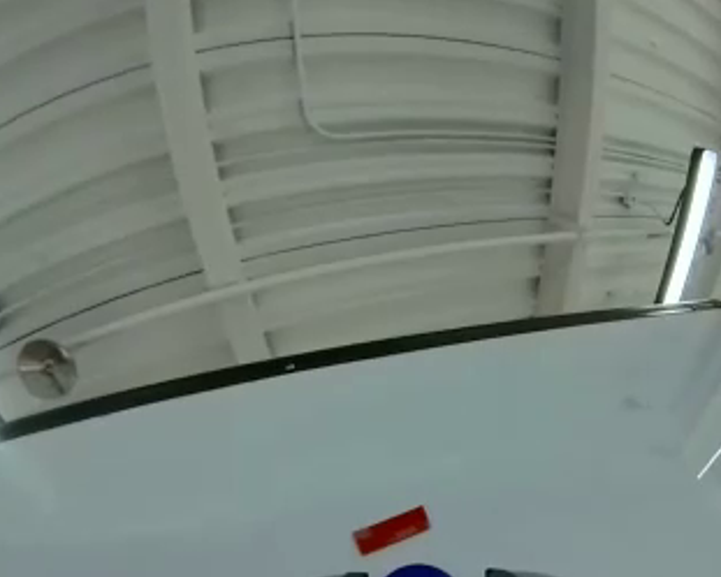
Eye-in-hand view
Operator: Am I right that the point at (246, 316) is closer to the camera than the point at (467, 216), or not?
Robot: yes
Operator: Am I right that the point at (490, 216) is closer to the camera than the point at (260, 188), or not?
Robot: no
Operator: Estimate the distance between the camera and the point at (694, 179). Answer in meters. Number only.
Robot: 1.2
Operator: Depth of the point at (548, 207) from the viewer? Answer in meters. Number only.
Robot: 1.6
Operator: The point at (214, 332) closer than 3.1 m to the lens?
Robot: yes
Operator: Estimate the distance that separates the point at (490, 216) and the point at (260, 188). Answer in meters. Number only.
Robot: 0.9
